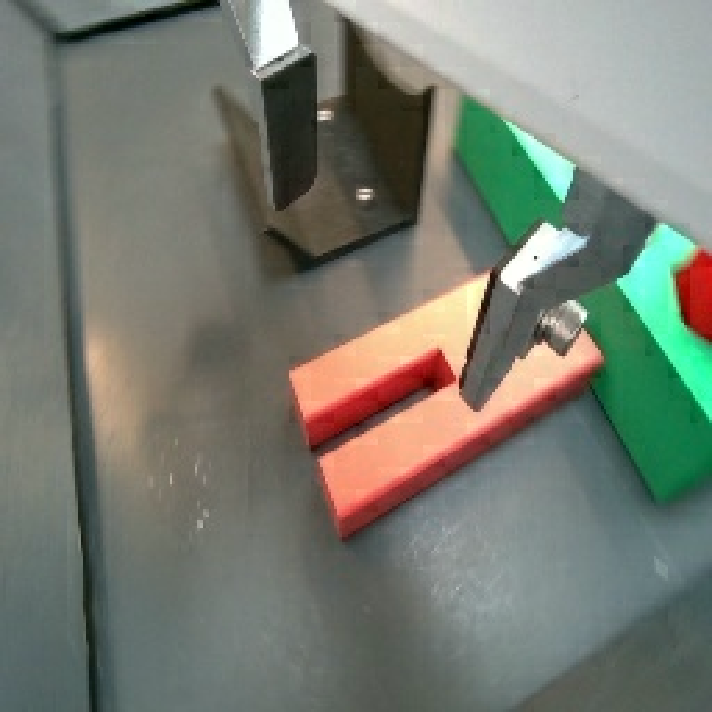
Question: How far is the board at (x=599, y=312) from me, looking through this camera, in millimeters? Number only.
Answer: 225

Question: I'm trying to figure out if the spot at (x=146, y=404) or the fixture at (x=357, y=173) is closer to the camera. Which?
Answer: spot at (x=146, y=404)

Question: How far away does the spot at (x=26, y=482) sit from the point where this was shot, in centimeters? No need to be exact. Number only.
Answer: 19

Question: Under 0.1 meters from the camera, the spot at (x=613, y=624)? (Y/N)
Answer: N

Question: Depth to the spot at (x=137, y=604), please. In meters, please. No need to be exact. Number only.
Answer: 0.19

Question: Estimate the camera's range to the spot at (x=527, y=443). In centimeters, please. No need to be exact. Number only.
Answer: 23

